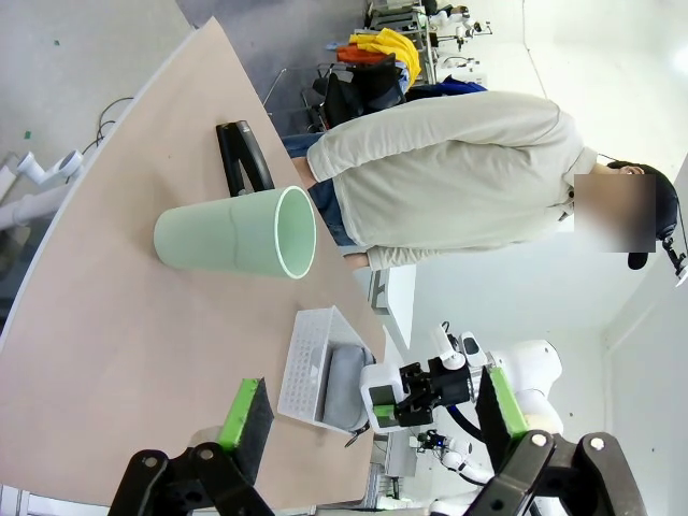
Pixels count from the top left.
Report the depth value at the surface at x=589, y=295.
3.20m from the camera.
what is distance of the cup @ x=240, y=231 to the camera
About 0.33m.
Say the depth of the surface at x=602, y=61.
Estimated at 4.01m.
What's the z-distance of the surface at x=620, y=126 from the camera?
I'd say 3.52m.
How much distance separates the camera from the surface at x=420, y=332?
Approximately 4.28m.
Quick one: how much further out is the surface at x=529, y=276 than the surface at x=399, y=221?
2.36m.
Checking: how far is the cup @ x=240, y=231 from the surface at x=171, y=373?
I'd say 0.20m.
If I drew a straight line from the surface at x=399, y=221 to the surface at x=602, y=61, how long would it be?
Best guess: 5.39m.
